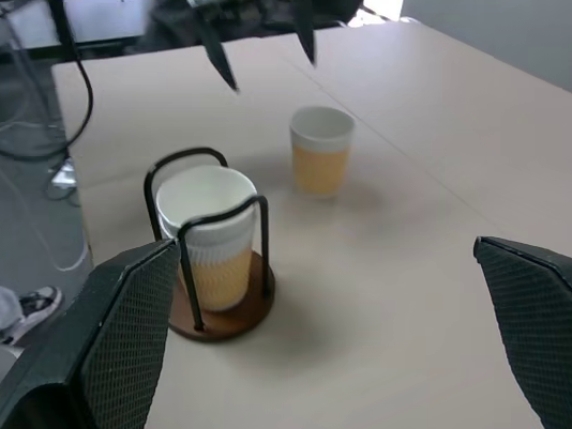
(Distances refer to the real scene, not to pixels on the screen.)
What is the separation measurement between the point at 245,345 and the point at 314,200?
0.19 meters

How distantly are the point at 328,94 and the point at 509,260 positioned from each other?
61.3 cm

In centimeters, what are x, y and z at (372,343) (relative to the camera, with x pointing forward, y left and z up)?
(34.2, -6.9, -10.4)

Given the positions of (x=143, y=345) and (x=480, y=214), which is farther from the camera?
(x=480, y=214)

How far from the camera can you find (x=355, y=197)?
47.7cm

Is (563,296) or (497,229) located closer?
(563,296)

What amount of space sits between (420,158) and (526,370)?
19.10 inches

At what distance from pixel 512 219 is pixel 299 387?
1.009 feet

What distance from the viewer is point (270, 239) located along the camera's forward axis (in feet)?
1.38

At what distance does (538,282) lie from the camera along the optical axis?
7.9cm

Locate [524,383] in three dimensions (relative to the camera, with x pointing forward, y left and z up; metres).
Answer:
(0.085, -0.048, -0.034)

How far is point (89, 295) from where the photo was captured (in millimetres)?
71

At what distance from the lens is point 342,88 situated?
688mm

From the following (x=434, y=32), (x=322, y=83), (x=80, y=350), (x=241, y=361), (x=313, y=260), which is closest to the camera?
(x=80, y=350)

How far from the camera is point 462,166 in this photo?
534mm

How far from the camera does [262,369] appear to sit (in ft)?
1.05

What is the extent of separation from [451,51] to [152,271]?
92.0 centimetres

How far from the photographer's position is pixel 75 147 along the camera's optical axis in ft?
1.74

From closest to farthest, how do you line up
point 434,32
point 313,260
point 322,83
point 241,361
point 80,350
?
1. point 80,350
2. point 241,361
3. point 313,260
4. point 322,83
5. point 434,32

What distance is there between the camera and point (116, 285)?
0.07 metres

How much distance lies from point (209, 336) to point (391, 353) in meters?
0.14

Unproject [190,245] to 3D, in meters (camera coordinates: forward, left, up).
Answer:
(0.287, 0.065, -0.021)

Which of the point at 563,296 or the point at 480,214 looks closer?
the point at 563,296
